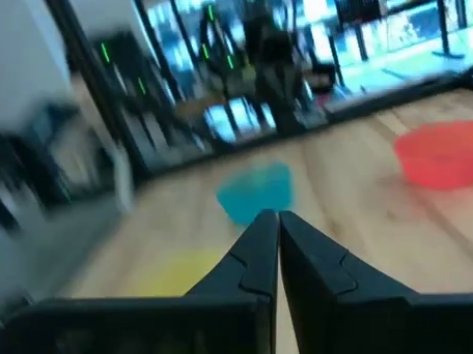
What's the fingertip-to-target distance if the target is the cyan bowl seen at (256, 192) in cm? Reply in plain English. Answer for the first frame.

Straight-line range from the fingertips to the cyan bowl seen at (256, 192): 36.3 cm.

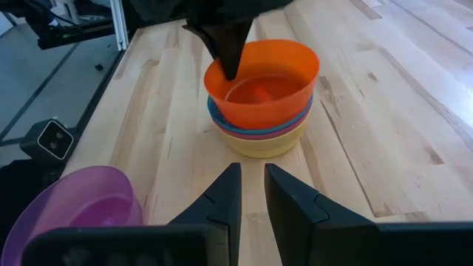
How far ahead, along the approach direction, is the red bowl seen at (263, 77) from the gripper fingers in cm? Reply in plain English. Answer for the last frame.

The forward offset of the red bowl seen at (263, 77) from the gripper's fingertips along the tool axis is 19.6 cm.

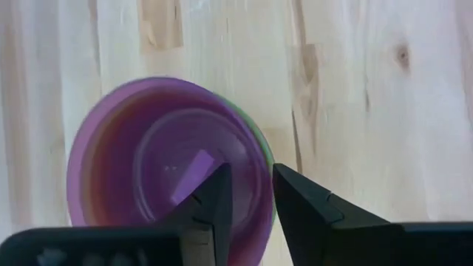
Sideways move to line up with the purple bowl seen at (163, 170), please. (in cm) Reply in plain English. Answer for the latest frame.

Centering the tool tip on the purple bowl seen at (163, 170) calls for a sideways translation of 5.4 cm to the left.

